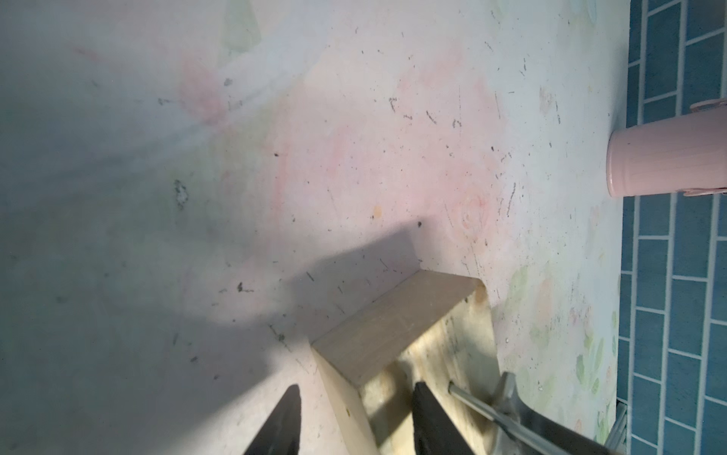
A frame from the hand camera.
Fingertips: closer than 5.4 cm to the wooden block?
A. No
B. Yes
B
